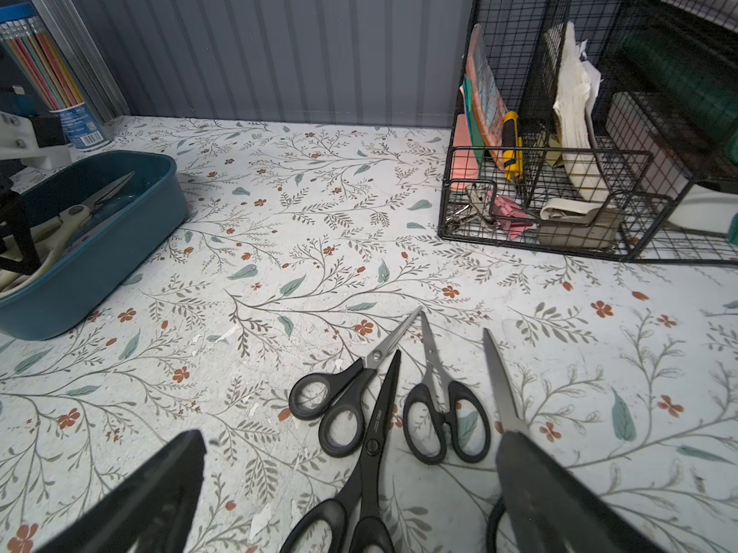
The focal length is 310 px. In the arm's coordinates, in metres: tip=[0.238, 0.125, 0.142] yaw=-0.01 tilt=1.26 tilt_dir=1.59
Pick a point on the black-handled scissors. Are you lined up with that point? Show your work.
Black-handled scissors: at (335, 509)
Going straight down, the gripper lands at: (375, 526)
Offset right in the image ≈ -0.025 m
Offset up in the image ≈ 0.009 m
Image right, in the arm's axes = (cos(yaw), sin(yaw)) = (cos(-0.01), sin(-0.01)) = (1.000, -0.010)
Image up, in the arm's axes = (-sin(yaw), cos(yaw)) = (0.010, 1.000)
Move = offset right * image right + offset up * image up = -0.025 * (1.000, -0.010) + 0.009 * (0.010, 1.000) = (-0.025, 0.009) m
Target = tip + move = (0.238, 0.125) + (-0.025, 0.009) = (0.213, 0.134) m
Distance to move = sqrt((-0.025)^2 + 0.009^2) = 0.027 m
Lined up (within 0.02 m)? 0.027 >= 0.02, so no
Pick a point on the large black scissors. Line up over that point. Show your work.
Large black scissors: at (344, 385)
Going straight down, the gripper lands at: (375, 526)
Offset right in the image ≈ -0.022 m
Offset up in the image ≈ 0.083 m
Image right, in the arm's axes = (cos(yaw), sin(yaw)) = (cos(-0.01), sin(-0.01)) = (1.000, -0.010)
Image up, in the arm's axes = (-sin(yaw), cos(yaw)) = (0.010, 1.000)
Move = offset right * image right + offset up * image up = -0.022 * (1.000, -0.010) + 0.083 * (0.010, 1.000) = (-0.021, 0.083) m
Target = tip + move = (0.238, 0.125) + (-0.021, 0.083) = (0.217, 0.208) m
Distance to move = sqrt((-0.021)^2 + 0.083^2) = 0.086 m
Already lined up (within 0.02 m)? 0.086 >= 0.02, so no
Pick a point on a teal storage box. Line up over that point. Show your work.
Teal storage box: at (43, 309)
Going straight down, the gripper lands at: (375, 526)
Offset right in the image ≈ -0.288 m
Offset up in the image ≈ 0.138 m
Image right, in the arm's axes = (cos(yaw), sin(yaw)) = (cos(-0.01), sin(-0.01)) = (1.000, -0.010)
Image up, in the arm's axes = (-sin(yaw), cos(yaw)) = (0.010, 1.000)
Move = offset right * image right + offset up * image up = -0.288 * (1.000, -0.010) + 0.138 * (0.010, 1.000) = (-0.287, 0.141) m
Target = tip + move = (0.238, 0.125) + (-0.287, 0.141) = (-0.049, 0.266) m
Distance to move = sqrt((-0.287)^2 + 0.141^2) = 0.320 m
Already lined up (within 0.02 m)? 0.320 >= 0.02, so no
